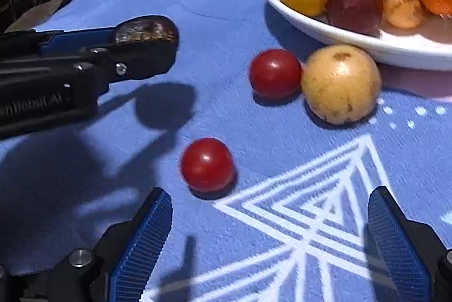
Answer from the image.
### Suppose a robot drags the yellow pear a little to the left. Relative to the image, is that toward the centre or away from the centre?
toward the centre

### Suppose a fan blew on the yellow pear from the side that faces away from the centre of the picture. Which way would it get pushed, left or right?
left

